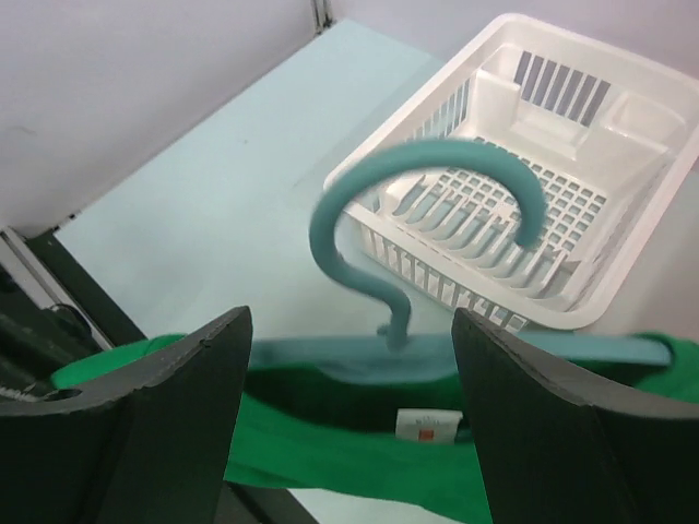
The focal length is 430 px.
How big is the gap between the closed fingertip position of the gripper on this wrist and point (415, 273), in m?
0.383

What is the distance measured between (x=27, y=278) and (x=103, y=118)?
11.02 inches

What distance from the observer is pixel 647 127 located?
560 mm

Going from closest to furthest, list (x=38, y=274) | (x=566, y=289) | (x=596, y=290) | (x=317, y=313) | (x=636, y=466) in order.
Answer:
(x=636, y=466) < (x=596, y=290) < (x=566, y=289) < (x=317, y=313) < (x=38, y=274)

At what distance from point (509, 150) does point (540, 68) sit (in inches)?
4.94

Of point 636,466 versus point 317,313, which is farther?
point 317,313

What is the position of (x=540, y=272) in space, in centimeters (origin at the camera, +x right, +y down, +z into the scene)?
(24.2, 1.0, 55.5)

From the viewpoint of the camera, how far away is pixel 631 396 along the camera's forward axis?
72 mm

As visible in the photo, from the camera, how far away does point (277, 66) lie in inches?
32.96

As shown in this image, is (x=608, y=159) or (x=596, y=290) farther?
(x=608, y=159)

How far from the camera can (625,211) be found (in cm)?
57.3

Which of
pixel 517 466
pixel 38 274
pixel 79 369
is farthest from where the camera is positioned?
pixel 38 274

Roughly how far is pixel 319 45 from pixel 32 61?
0.487 meters

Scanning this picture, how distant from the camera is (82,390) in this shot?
7.9cm

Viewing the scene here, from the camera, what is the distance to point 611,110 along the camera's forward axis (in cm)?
56.6

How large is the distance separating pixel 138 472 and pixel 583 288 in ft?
1.666

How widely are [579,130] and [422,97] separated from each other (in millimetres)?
276

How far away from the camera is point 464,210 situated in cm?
60.9

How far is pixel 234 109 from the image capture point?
0.779 m

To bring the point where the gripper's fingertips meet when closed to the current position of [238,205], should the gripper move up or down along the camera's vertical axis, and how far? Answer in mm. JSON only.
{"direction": "up", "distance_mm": 110}

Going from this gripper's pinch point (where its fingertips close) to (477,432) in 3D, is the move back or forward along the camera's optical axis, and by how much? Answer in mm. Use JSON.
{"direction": "back", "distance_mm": 31}

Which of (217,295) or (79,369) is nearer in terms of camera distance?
(79,369)

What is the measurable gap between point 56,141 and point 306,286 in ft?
1.528

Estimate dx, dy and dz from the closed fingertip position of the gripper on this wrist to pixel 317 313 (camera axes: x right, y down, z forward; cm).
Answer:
(-4.8, 4.8, 41.8)

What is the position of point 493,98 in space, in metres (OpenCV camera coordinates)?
(0.206, -0.247, 0.630)

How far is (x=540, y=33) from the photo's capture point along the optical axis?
0.605 m

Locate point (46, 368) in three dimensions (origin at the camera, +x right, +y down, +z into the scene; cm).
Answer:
(-13.5, 4.5, 18.5)
